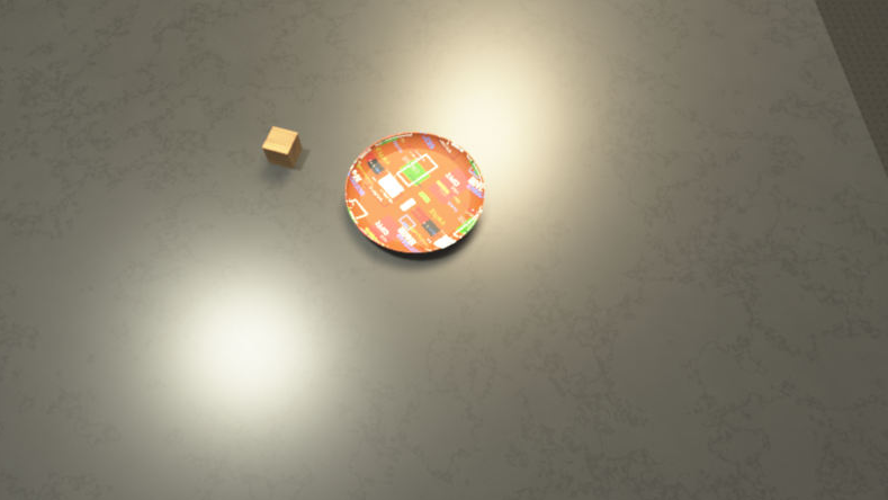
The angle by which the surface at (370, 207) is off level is 0 deg.
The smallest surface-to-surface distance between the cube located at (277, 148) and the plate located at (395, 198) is 8 cm.
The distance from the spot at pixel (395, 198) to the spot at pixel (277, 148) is 16 cm.
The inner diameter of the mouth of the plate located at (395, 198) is 17 cm.
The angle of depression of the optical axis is 65 deg.
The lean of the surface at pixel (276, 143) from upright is 89 deg.
